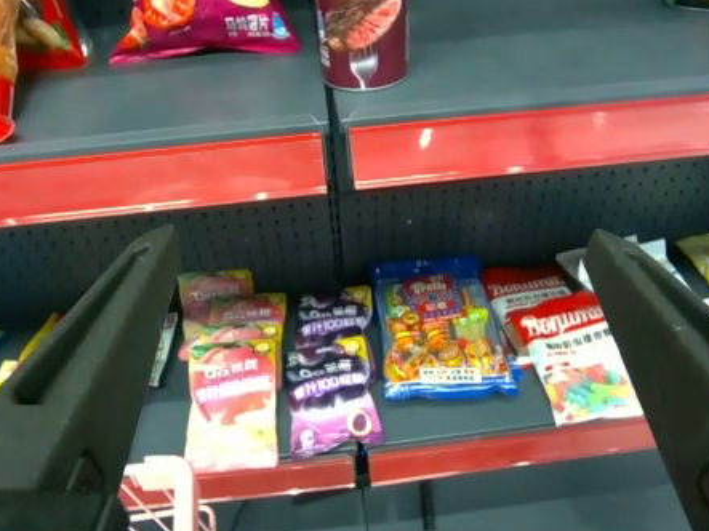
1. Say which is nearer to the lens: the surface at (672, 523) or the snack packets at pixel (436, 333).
The snack packets at pixel (436, 333) is the nearer one.
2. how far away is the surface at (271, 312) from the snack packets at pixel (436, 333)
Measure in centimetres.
23.7 centimetres
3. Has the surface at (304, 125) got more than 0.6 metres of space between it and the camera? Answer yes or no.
no
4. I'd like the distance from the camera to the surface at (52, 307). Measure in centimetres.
Depth: 78.7 centimetres.
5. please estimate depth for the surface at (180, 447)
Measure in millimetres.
Maybe 619 millimetres.
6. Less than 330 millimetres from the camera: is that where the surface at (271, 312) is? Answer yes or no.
no
